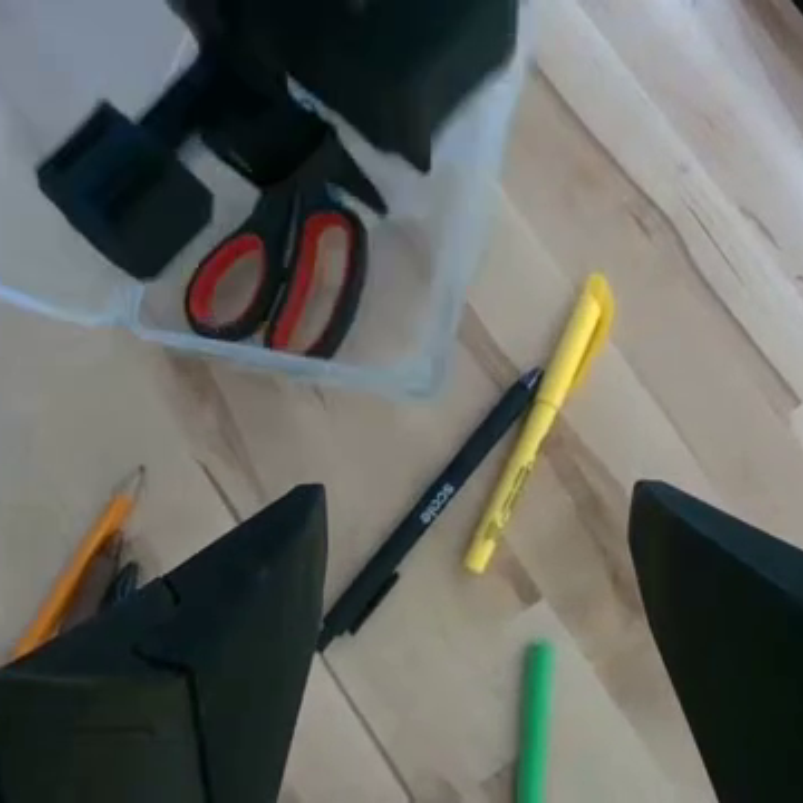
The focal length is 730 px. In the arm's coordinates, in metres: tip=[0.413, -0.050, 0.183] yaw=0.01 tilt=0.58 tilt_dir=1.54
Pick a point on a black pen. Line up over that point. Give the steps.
Black pen: at (442, 502)
Where the gripper would land: (439, 550)
Gap right in the image ≈ 0.001 m
Gap up in the image ≈ 0.018 m
Image right, in the arm's axes = (cos(yaw), sin(yaw)) = (cos(0.01), sin(0.01)) = (1.000, 0.010)
Image up, in the arm's axes = (-sin(yaw), cos(yaw)) = (-0.010, 1.000)
Move = gap right × image right + gap up × image up = 0.001 × (1.000, 0.010) + 0.018 × (-0.010, 1.000) = (0.001, 0.018) m
Goal = tip + move = (0.413, -0.050) + (0.001, 0.018) = (0.414, -0.032) m
Length of the move = √(0.001² + 0.018²) = 0.018 m
Already lined up (within 0.02 m)? 0.018 < 0.02, so yes
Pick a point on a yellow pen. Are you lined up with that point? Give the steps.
Yellow pen: at (540, 413)
Where the gripper would land: (439, 550)
Gap right in the image ≈ 0.043 m
Gap up in the image ≈ 0.056 m
Image right, in the arm's axes = (cos(yaw), sin(yaw)) = (cos(0.01), sin(0.01)) = (1.000, 0.010)
Image up, in the arm's axes = (-sin(yaw), cos(yaw)) = (-0.010, 1.000)
Move = gap right × image right + gap up × image up = 0.043 × (1.000, 0.010) + 0.056 × (-0.010, 1.000) = (0.042, 0.056) m
Goal = tip + move = (0.413, -0.050) + (0.042, 0.056) = (0.455, 0.006) m
Length of the move = √(0.042² + 0.056²) = 0.070 m
Lined up (within 0.02 m)? 0.070 ≥ 0.02, so no
